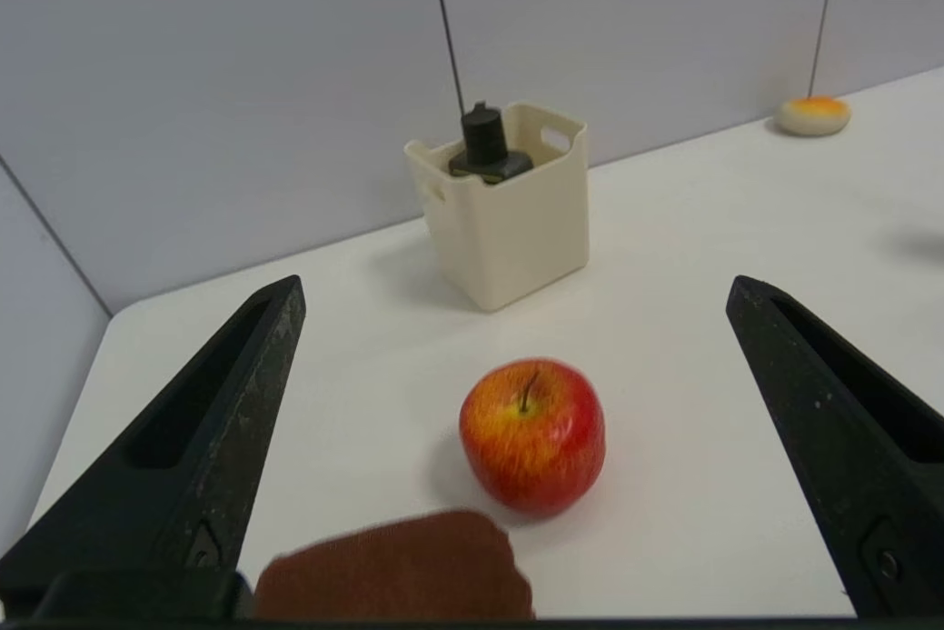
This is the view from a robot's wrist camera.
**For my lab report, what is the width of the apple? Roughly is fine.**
7 cm

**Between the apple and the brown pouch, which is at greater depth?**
The apple

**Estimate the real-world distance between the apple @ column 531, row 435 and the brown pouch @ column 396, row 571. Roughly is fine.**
9 cm

